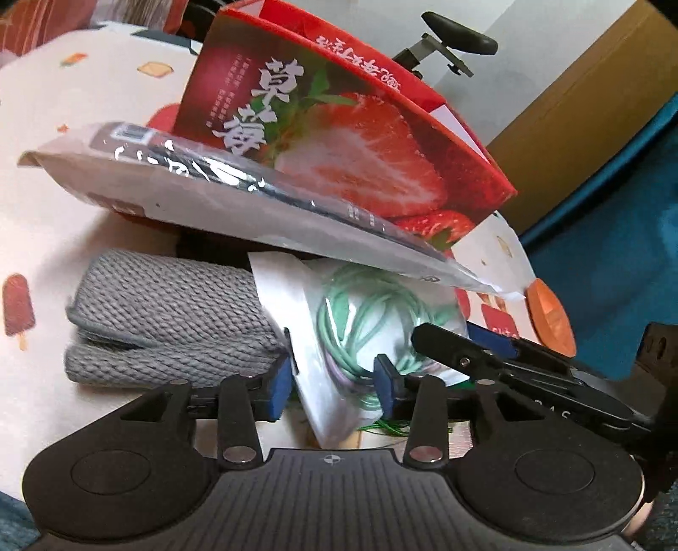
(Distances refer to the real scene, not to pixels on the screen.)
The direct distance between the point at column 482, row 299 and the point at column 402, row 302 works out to 249 millimeters.
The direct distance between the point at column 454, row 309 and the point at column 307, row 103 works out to 178 millimeters.
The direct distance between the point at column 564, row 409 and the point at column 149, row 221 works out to 257 millimeters.
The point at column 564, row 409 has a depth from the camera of 111 millimeters.
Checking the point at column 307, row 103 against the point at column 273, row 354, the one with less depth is the point at column 273, row 354.
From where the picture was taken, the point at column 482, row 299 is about 383 millimeters away.
